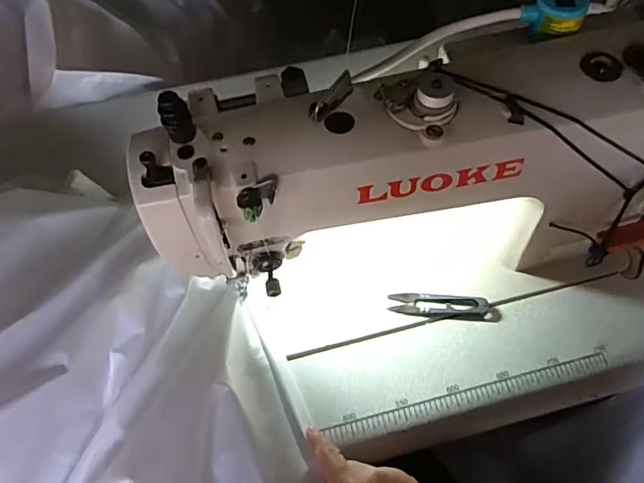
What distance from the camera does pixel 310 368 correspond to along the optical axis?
0.492 m

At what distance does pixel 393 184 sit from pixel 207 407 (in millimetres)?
244

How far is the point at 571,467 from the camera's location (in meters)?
0.670

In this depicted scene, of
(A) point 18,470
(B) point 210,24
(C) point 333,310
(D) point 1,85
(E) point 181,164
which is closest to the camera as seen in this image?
(E) point 181,164

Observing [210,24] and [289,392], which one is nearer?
[289,392]

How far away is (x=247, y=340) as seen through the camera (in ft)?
1.626

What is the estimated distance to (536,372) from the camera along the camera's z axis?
0.481 metres

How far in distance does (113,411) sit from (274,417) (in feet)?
0.457

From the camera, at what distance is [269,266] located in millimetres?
411

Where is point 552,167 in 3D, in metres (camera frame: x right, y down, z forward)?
(0.178, -0.057, 0.383)

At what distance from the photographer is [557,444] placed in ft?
2.252

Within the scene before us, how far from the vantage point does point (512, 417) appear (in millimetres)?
477

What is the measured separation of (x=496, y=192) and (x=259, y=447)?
0.293 metres

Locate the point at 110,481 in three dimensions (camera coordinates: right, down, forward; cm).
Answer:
(-17.0, 19.4, 41.1)

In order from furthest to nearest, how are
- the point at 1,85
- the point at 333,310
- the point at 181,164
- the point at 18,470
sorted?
1. the point at 1,85
2. the point at 333,310
3. the point at 18,470
4. the point at 181,164

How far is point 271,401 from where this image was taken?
18.32 inches

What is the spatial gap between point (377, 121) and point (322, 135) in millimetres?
40

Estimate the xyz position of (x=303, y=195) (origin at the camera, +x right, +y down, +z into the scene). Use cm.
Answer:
(-1.3, -3.2, 35.6)

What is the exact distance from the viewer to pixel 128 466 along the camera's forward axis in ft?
1.355

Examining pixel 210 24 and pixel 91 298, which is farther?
pixel 210 24

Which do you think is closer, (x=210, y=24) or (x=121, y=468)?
(x=121, y=468)

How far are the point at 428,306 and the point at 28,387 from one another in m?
0.360

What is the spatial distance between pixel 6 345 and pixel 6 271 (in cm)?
7.9
